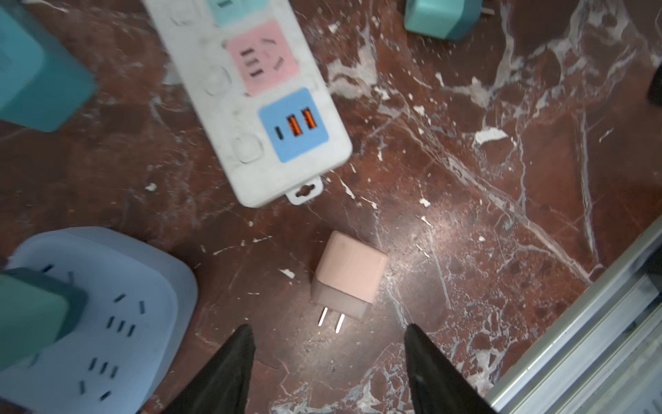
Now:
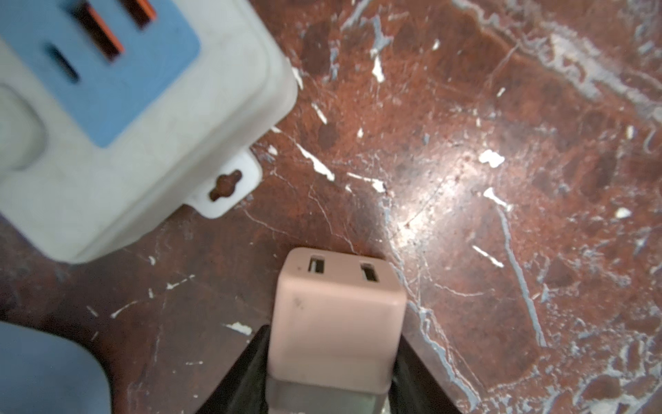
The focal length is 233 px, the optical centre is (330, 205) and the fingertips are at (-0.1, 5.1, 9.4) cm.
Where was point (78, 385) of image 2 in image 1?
[183, 292]
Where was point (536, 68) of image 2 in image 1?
[443, 168]
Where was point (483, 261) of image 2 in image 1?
[421, 253]
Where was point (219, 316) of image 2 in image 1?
[278, 263]
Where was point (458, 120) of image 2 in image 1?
[411, 183]
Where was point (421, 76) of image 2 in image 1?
[397, 162]
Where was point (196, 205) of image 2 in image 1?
[289, 197]
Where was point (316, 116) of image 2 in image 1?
[351, 169]
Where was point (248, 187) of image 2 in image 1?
[315, 193]
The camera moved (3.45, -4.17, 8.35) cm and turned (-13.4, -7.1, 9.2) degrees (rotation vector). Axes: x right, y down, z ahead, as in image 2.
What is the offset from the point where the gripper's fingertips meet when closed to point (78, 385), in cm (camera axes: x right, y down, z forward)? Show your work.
Match in image 1: (183, 292)
Lens distortion: small
Corrected for the turn = (183, 292) rotated by (13.4, 7.1, -9.2) degrees = (238, 248)
Parallax in x = 238 − 78 = 160 px
Pixels from centre = 238 − 330 = -92 px
Depth = (focal length × move right − pixels from centre × move ahead) ÷ parallax = (233 × 3.45 − (-92) × 8.35) ÷ 160 = (803.85 − (-768.2)) ÷ 160 = 1572.05 ÷ 160 = 9.8 cm
Right of the camera ≈ -10.7 cm
Down from the camera ≈ 7.1 cm
Offset = (right, down, depth) − fingertips = (-10.7, 7.1, 9.8) − (-0.1, 5.1, 9.4) = (-10.6, 2.0, 0.4) cm
Is that point where the fingertips would close? no
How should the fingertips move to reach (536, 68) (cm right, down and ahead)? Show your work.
Match in image 1: (443, 168)
Lens distortion: small
Corrected for the turn = (443, 168) rotated by (13.4, 7.1, -9.2) degrees = (479, 80)
Parallax in x = 479 − 536 = -57 px
Pixels from centre = 479 − 330 = 149 px
Depth = (focal length × move right − pixels from centre × move ahead) ÷ parallax = (233 × 3.45 − 149 × 8.35) ÷ (-57) = (803.85 − 1244.15) ÷ (-57) = -440.3 ÷ (-57) = 7.7 cm
Right of the camera ≈ 6.8 cm
Down from the camera ≈ -4.2 cm
Offset = (right, down, depth) − fingertips = (6.8, -4.2, 7.7) − (-0.1, 5.1, 9.4) = (6.9, -9.3, -1.7) cm
Is that point where the fingertips would close? no
